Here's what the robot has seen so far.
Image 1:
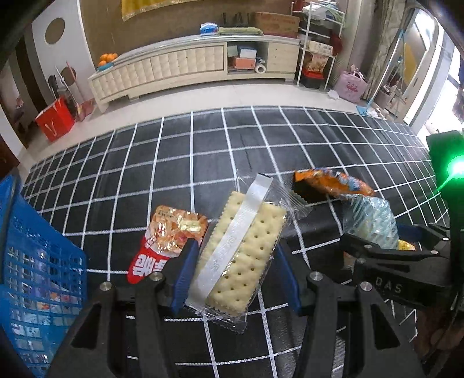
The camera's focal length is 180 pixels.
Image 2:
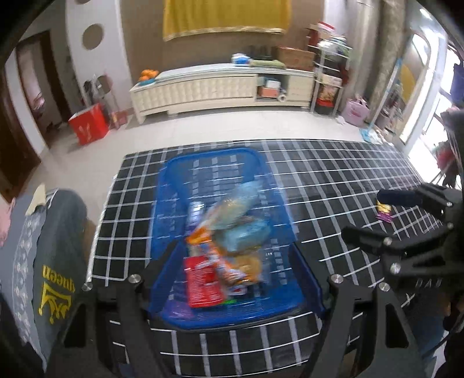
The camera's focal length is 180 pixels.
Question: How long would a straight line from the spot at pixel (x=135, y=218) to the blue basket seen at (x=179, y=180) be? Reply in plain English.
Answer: Straight-line distance, the spot at pixel (x=135, y=218) to the blue basket seen at (x=179, y=180): 6.2 inches.

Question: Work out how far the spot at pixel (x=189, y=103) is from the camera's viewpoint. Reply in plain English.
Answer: Looking through the camera, the spot at pixel (x=189, y=103) is about 55.7 inches away.

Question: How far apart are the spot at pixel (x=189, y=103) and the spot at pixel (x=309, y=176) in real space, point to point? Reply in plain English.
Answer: Measured in 3D, the distance from the spot at pixel (x=189, y=103) to the spot at pixel (x=309, y=176) is 54.6 inches.

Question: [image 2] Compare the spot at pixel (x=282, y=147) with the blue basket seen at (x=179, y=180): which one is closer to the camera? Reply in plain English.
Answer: Of the spot at pixel (x=282, y=147) and the blue basket seen at (x=179, y=180), nearest the camera position is the blue basket seen at (x=179, y=180).

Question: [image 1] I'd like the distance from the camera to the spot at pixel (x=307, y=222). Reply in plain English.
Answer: The spot at pixel (x=307, y=222) has a depth from the camera of 6.8 inches.

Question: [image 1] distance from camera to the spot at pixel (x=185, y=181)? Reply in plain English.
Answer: The distance between the lens and the spot at pixel (x=185, y=181) is 7.8 inches.

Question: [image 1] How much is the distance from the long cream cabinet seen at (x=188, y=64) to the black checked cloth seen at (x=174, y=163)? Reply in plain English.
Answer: Measured point to point, the long cream cabinet seen at (x=188, y=64) and the black checked cloth seen at (x=174, y=163) are 49.4 inches apart.

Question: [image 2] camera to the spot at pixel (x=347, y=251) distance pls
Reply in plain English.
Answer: In camera coordinates, the spot at pixel (x=347, y=251) has a depth of 12.1 inches.

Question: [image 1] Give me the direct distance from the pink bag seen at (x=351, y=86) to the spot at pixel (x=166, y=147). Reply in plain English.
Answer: A straight line from the pink bag seen at (x=351, y=86) to the spot at pixel (x=166, y=147) would be 64.7 inches long.

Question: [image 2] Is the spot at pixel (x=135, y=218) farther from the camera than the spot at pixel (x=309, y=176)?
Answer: nope

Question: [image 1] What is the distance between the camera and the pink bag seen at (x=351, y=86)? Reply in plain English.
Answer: The pink bag seen at (x=351, y=86) appears at a camera distance of 42.4 inches.

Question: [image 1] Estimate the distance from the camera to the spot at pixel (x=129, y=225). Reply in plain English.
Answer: The spot at pixel (x=129, y=225) sits 6.6 inches from the camera.

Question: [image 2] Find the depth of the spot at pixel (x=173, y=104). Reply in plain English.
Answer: The spot at pixel (x=173, y=104) sits 54.9 inches from the camera.

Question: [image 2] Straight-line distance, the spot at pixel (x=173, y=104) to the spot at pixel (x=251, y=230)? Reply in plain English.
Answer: Going straight from the spot at pixel (x=173, y=104) to the spot at pixel (x=251, y=230) covers 60.5 inches.

